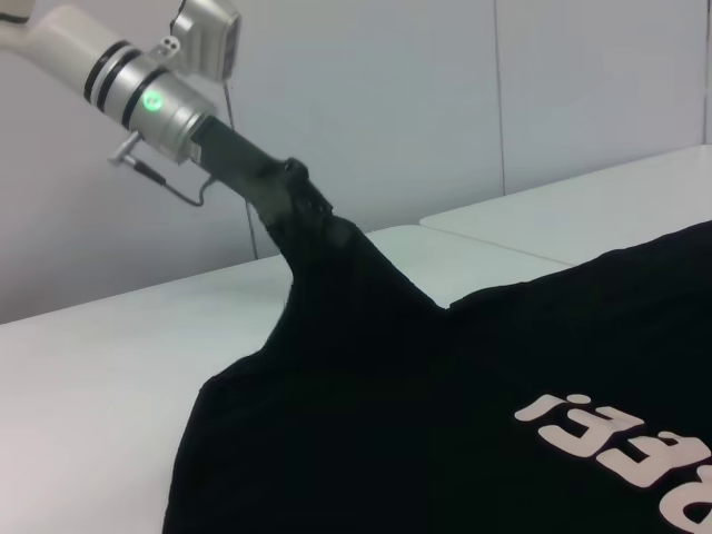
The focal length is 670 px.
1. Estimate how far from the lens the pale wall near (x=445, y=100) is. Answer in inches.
Its depth is about 36.9 inches.
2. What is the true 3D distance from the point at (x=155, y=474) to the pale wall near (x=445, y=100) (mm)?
Around 685 millimeters.
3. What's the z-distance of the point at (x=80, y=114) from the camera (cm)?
Approximately 75.4 centimeters.
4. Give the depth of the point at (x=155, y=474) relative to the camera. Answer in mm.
That's 400 millimeters.
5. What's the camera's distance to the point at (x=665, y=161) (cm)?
Depth: 105.0 centimeters.
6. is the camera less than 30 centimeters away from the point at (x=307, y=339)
no
